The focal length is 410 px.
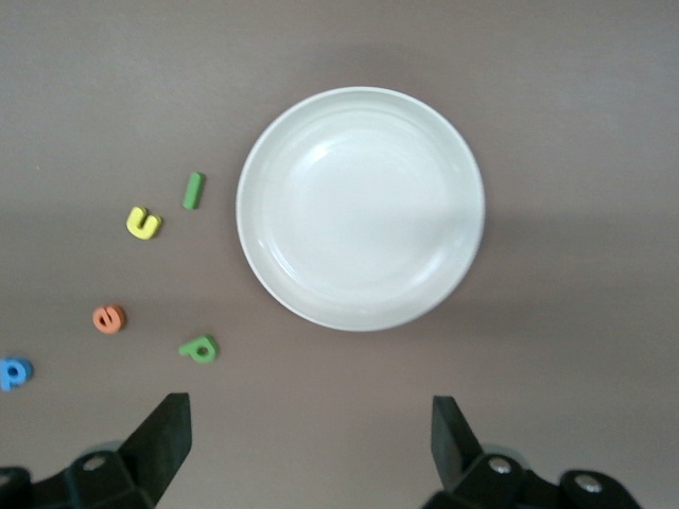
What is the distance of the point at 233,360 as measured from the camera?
1.294 ft

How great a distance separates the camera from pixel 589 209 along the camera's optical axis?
352 mm

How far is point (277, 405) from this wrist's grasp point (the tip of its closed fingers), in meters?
0.26

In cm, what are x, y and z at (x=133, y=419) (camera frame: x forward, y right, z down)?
(41.3, -21.2, 16.6)

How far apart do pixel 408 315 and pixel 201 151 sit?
0.739 ft

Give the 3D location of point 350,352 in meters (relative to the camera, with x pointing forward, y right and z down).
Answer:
(0.391, 0.008, 0.092)

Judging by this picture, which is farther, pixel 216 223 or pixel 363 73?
pixel 216 223

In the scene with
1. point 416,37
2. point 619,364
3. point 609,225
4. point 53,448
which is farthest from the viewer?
point 53,448

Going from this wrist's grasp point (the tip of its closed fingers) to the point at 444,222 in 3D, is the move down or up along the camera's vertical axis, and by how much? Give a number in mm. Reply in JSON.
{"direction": "up", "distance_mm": 89}

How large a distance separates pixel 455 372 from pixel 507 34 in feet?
0.97

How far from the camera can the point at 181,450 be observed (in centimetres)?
14.2

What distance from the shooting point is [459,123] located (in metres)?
0.34

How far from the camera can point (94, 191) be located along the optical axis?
354mm

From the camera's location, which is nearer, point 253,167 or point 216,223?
point 253,167

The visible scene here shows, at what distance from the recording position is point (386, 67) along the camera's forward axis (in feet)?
1.07

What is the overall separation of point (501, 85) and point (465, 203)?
0.10 metres

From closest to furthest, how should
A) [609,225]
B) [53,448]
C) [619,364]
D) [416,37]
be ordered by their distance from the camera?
[416,37] < [609,225] < [619,364] < [53,448]

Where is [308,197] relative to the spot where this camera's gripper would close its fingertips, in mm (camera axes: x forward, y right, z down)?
(185, -18, -109)

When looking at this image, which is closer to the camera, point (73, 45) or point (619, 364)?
point (73, 45)

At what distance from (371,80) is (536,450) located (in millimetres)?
388

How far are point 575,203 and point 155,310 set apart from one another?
389mm

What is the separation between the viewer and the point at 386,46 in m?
0.32

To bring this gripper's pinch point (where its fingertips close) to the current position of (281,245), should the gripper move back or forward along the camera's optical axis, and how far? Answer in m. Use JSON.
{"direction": "forward", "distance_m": 0.195}

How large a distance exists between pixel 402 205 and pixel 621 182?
0.19 meters

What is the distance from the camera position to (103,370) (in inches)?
15.72

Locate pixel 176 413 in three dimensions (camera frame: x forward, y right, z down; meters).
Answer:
(0.136, -0.055, 0.052)

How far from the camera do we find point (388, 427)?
16.13 inches
